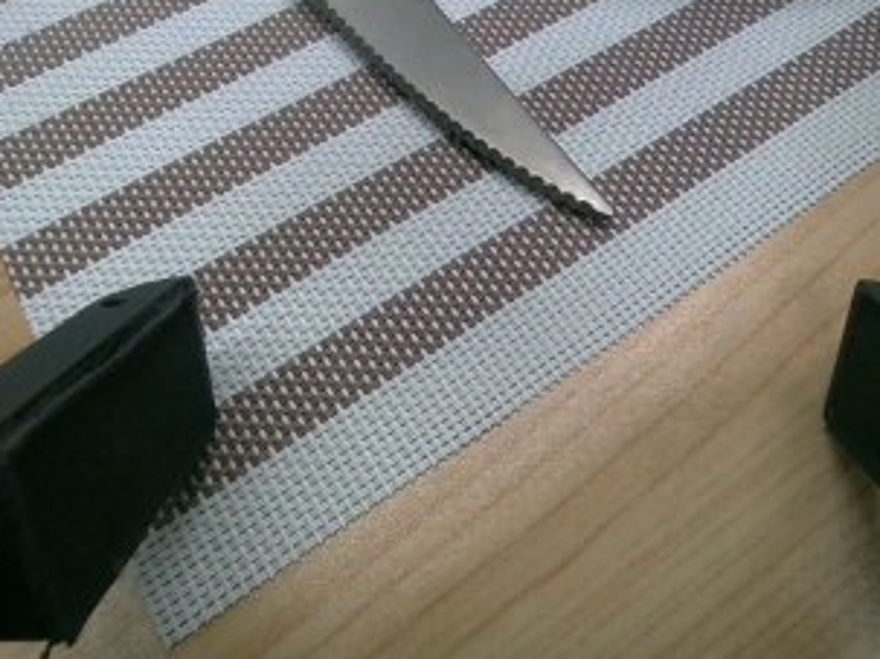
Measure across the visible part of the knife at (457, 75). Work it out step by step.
Actual size ≈ 1.6 cm
Edge pixels: (422, 112), (479, 53)
Apparent size = √((479 - 422)² + (112 - 53)²) = 82 px
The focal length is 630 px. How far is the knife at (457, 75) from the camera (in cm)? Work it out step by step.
Distance = focal length · actual size / apparent size = 630 · 1.6 / 82 = 12.3 cm
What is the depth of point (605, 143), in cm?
11.5
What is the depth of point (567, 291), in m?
0.103
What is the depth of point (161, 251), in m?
0.105
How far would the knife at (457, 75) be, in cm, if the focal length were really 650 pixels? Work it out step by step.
Distance = focal length · actual size / apparent size = 650 · 1.6 / 82 = 12.7 cm
